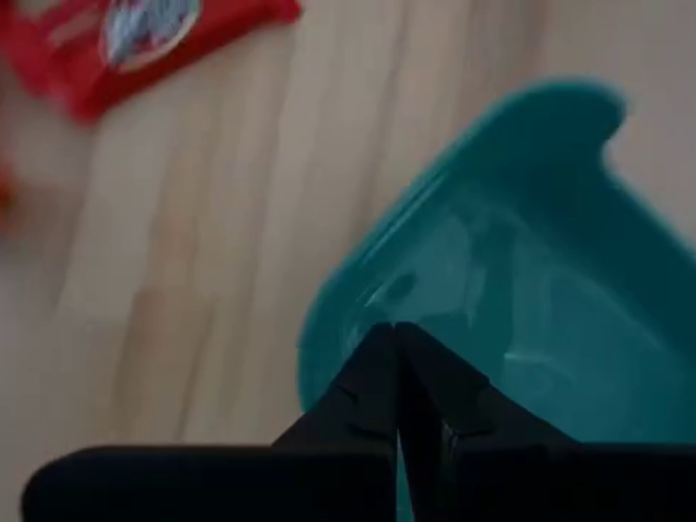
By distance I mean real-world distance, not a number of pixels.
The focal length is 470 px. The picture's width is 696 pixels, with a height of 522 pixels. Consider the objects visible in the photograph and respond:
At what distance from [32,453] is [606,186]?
0.21 metres

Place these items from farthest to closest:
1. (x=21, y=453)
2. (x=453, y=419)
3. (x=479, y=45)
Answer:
(x=479, y=45) → (x=21, y=453) → (x=453, y=419)

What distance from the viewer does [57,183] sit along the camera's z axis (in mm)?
150

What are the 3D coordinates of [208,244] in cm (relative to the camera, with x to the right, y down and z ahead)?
(-4.6, -0.5, 15.3)

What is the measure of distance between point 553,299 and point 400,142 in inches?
3.03

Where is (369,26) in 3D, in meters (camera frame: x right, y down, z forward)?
(0.007, -0.081, 0.162)

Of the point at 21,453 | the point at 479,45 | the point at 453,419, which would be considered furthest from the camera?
the point at 479,45

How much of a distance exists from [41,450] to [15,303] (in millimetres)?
47

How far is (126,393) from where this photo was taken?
0.485 feet

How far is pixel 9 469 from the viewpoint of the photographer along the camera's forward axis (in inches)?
5.63

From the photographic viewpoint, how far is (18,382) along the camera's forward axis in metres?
0.14

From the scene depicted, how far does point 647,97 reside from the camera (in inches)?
6.71

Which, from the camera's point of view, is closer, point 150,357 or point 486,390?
point 486,390

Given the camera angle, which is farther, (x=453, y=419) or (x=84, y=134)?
(x=84, y=134)

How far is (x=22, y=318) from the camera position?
0.15 meters

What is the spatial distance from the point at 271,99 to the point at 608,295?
0.450ft

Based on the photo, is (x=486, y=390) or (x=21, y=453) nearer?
(x=486, y=390)

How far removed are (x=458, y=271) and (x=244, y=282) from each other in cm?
7.3

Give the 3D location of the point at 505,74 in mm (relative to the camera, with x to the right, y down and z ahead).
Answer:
(56, -66, 166)

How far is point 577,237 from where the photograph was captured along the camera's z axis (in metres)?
0.17

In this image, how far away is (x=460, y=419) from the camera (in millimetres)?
63

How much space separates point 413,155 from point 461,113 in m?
0.02

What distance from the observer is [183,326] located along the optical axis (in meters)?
0.15
